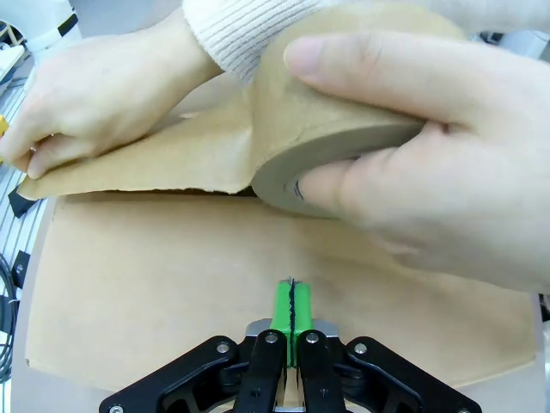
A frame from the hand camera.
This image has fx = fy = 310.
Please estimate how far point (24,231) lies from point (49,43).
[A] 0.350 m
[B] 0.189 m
A
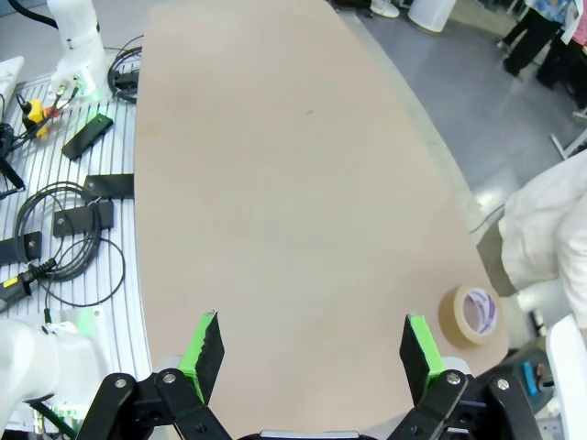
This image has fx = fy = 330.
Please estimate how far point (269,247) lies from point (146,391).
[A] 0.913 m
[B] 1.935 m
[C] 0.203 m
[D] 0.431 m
D
